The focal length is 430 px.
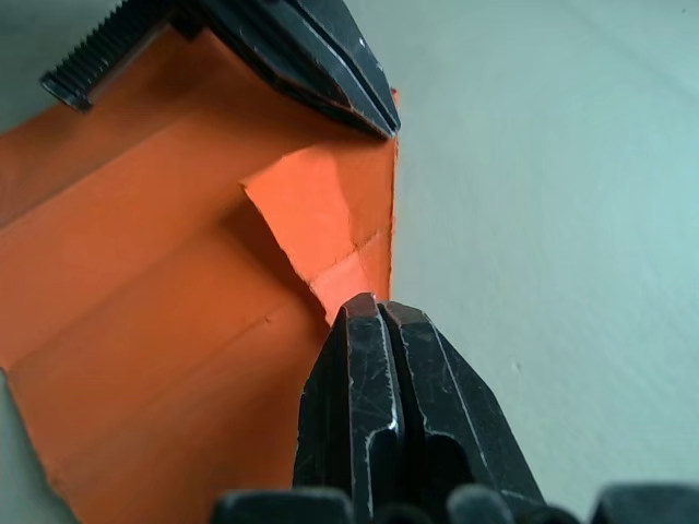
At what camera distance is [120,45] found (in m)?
0.131

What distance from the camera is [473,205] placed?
13.2 cm

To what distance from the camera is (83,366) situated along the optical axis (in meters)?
0.107

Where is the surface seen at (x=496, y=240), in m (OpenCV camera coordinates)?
(0.043, -0.005, 0.127)

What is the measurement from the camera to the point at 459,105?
14.9cm

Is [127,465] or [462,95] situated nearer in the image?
[127,465]

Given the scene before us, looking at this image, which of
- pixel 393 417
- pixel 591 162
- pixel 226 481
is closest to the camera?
pixel 393 417

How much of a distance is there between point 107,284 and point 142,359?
0.026m

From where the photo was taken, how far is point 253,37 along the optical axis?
123mm

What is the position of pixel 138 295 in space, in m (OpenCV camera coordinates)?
(-0.058, 0.010, 0.117)

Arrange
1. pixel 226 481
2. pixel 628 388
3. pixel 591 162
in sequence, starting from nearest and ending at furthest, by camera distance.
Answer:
pixel 226 481 → pixel 628 388 → pixel 591 162

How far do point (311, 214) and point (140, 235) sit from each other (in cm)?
5.1

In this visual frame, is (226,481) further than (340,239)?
No

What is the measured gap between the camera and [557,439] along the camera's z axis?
10.5cm

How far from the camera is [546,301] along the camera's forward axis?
0.394ft

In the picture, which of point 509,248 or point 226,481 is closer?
point 226,481

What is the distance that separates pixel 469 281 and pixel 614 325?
0.136 ft

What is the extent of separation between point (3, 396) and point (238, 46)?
0.115 m

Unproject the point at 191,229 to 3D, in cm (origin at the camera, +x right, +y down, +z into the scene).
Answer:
(-4.7, -0.8, 12.5)

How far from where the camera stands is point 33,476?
0.326ft

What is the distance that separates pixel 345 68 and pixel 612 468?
128 mm

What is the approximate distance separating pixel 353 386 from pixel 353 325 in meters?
0.015

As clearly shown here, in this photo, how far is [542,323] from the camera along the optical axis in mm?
118
